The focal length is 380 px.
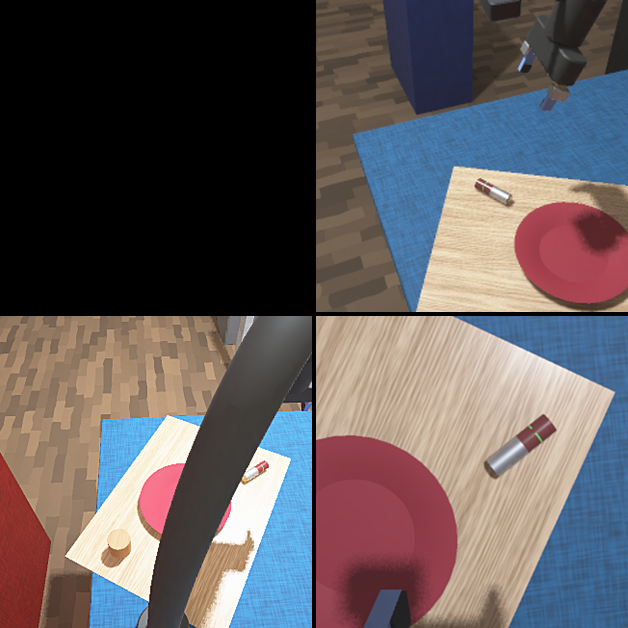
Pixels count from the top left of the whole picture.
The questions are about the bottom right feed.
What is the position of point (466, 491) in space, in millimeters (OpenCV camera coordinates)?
(-5, 19, 381)

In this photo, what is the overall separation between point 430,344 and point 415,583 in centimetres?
22.9

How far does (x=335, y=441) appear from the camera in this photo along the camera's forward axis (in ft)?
1.19

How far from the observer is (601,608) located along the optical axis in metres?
0.39

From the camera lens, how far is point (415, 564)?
15.16 inches

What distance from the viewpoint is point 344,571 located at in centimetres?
39.1

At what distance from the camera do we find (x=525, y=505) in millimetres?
381

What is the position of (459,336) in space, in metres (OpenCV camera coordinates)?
(-0.011, -0.130, 0.363)

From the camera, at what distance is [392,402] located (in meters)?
0.37

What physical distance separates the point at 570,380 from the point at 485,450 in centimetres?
10.8

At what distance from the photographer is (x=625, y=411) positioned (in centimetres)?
36.6

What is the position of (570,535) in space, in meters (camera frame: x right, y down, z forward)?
(0.099, 0.064, 0.383)

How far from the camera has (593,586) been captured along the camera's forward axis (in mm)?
389

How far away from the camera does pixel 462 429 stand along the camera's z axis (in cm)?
37.4
